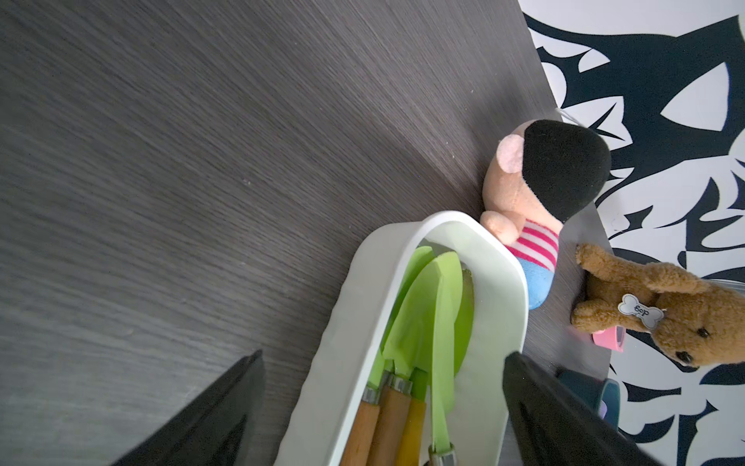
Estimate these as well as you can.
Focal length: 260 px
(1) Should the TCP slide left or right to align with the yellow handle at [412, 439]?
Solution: right
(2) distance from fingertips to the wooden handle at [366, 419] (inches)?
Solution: ~3.7 inches
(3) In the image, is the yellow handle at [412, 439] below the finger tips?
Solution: yes
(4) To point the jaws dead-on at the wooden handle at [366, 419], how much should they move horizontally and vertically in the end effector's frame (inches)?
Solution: 0.3 inches left, 3.5 inches down
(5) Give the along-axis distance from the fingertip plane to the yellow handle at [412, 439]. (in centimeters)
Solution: ~3.3 centimeters
